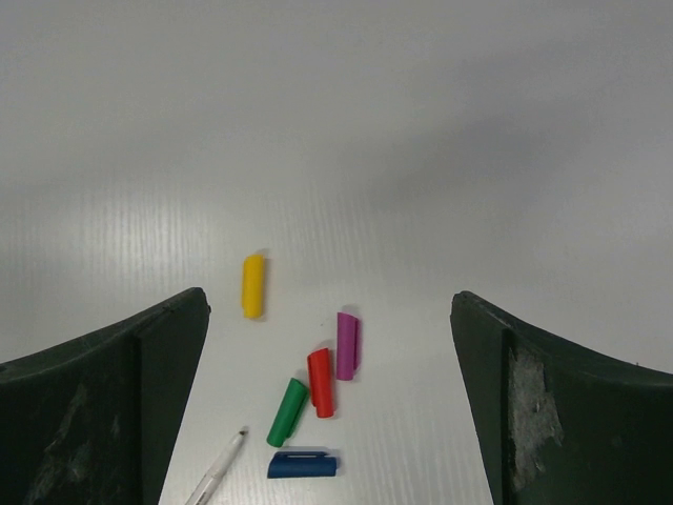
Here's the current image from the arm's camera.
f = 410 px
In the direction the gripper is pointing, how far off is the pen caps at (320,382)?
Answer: Still 0.7 inches.
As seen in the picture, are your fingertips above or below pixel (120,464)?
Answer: The fingertips appear above pixel (120,464) in the picture.
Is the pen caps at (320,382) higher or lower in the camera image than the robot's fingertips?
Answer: The pen caps at (320,382) is lower in the camera image.
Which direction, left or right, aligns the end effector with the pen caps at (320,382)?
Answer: Left, I think.
